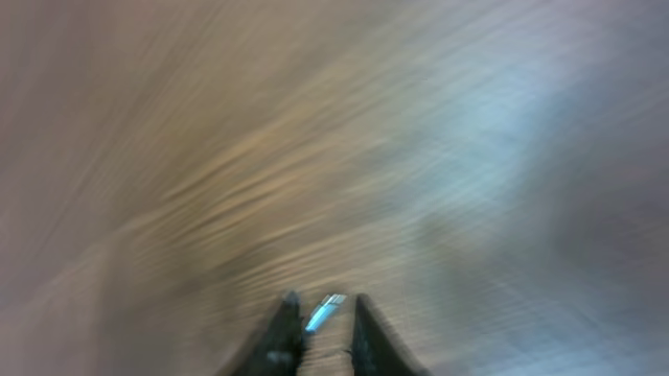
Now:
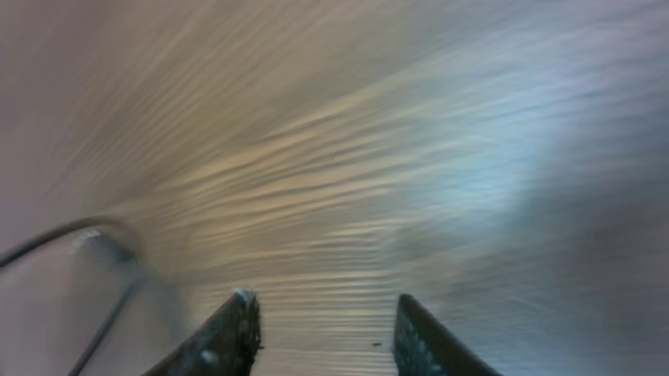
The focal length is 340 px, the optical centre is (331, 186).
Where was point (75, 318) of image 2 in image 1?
[108, 331]
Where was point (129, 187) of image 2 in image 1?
[143, 195]
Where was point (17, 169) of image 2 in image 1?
[36, 202]
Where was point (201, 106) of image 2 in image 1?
[200, 104]
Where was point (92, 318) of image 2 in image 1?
[124, 327]
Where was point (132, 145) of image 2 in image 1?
[141, 155]
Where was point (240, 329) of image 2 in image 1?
on the gripper
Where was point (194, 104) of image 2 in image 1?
[194, 105]
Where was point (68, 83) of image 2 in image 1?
[74, 110]
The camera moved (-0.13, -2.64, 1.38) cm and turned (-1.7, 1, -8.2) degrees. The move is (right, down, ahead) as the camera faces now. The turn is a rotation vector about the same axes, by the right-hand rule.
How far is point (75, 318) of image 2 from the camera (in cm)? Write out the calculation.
In image 1: (108, 331)
Lens distortion: small
With the camera's turn undone = (108, 331) rotated by (1.7, -1, 8.2) degrees = (84, 287)
Parallax in y = 287 - 318 = -31 px
Pixels from centre = 287 - 186 = 101 px
Depth = (focal length * move down - pixels from centre * move ahead) / parallax = (340 * (-2.64) - 101 * 1.38) / (-31) = (-897.6 - 139.38) / (-31) = -1036.98 / (-31) = 33.5 cm
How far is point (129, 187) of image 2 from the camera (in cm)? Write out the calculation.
In image 1: (143, 195)
Lens distortion: small
With the camera's turn undone = (143, 195) rotated by (1.7, -1, 8.2) degrees = (136, 157)
Parallax in y = 157 - 187 = -30 px
Pixels from centre = 157 - 186 = -29 px
Depth = (focal length * move down - pixels from centre * move ahead) / parallax = (340 * (-2.64) - (-29) * 1.38) / (-30) = (-897.6 - (-40.02)) / (-30) = -857.58 / (-30) = 28.6 cm
